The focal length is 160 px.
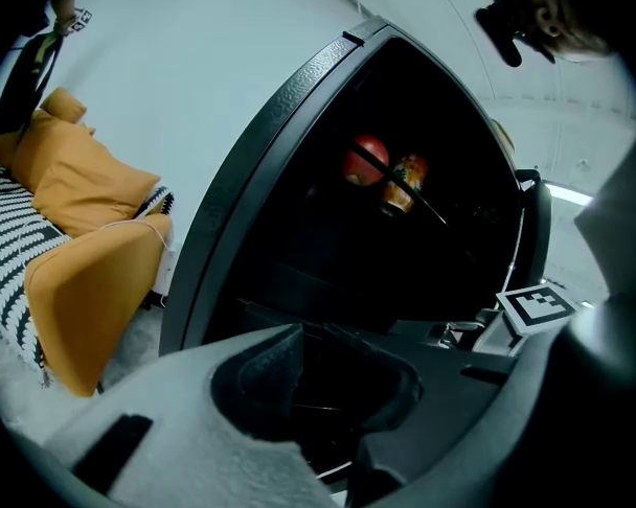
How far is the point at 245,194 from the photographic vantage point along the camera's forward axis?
2.98 inches

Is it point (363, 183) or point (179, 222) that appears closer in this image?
point (363, 183)

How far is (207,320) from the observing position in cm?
8.2

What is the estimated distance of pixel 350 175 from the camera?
21.5 centimetres

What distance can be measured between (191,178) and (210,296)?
0.76 m

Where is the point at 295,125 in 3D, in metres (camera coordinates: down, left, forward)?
(-0.073, 0.013, 0.074)

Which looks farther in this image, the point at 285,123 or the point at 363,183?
the point at 363,183

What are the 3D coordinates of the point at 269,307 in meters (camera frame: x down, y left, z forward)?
(0.149, 0.133, 0.411)

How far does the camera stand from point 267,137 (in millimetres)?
72

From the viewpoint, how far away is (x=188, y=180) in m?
0.53

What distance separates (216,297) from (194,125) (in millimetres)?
836

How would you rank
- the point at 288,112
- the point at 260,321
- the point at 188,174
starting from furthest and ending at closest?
the point at 188,174, the point at 260,321, the point at 288,112

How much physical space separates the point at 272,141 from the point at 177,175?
78.1 centimetres

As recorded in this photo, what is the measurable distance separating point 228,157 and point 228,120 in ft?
2.55

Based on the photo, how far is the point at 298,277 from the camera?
407mm

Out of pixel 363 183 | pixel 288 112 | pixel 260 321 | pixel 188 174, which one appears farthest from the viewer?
pixel 188 174

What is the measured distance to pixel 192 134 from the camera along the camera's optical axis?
463mm

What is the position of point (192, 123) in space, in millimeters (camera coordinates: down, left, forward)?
(-562, 541, 443)

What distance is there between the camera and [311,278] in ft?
1.36

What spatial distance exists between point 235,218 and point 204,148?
0.76m

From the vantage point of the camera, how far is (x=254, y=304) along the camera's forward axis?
398mm

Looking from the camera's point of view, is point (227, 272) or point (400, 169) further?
point (400, 169)

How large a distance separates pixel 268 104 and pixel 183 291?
12.4cm
